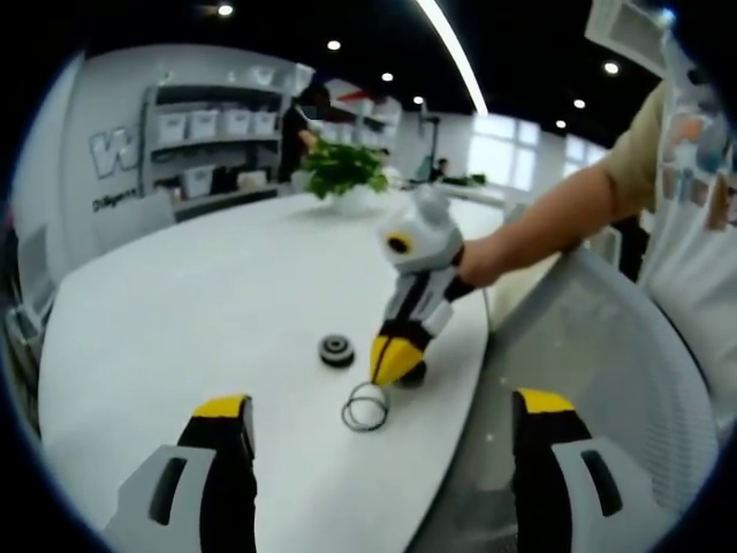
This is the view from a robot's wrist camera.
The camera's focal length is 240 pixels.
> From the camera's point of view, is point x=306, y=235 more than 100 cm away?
No
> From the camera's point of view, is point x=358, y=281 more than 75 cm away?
No
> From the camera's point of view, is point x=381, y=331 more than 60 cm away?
No
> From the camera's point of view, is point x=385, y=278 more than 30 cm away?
Yes
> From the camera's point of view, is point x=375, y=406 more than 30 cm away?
No
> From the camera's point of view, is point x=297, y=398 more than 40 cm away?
No
